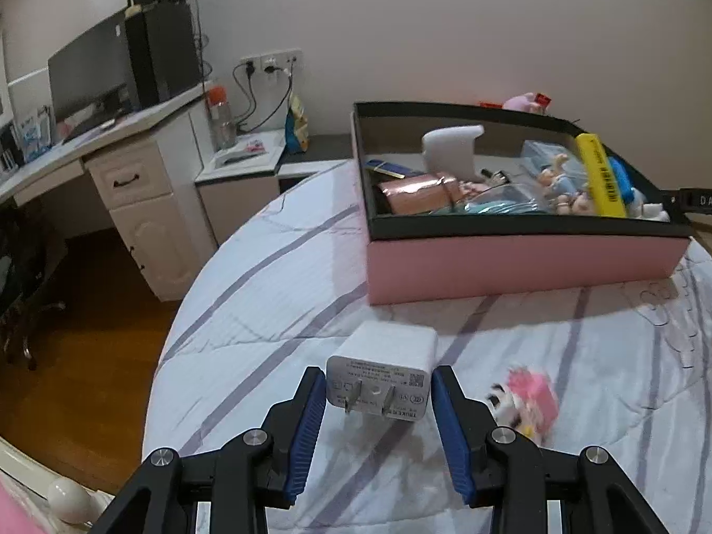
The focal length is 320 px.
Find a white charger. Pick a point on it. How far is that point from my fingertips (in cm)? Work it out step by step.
Where the fingertips would meet: pixel (374, 376), depth: about 13.1 cm
White charger: pixel (381, 369), depth: about 10.3 cm
Ahead = object depth - fingertip depth = 10.3 - 13.1 = -2.8 cm
Right of the fingertips: about 0.2 cm
Down from the fingertips: about -1.0 cm
Total distance = sqrt(ahead^2 + right^2 + down^2) = sqrt((-2.8)^2 + 0.2^2 + (-1.0)^2) = 3.0 cm
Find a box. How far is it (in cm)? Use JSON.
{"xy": [419, 258], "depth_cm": 16.6}
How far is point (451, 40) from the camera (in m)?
0.960
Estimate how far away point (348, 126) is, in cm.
122.1
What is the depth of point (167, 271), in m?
1.020
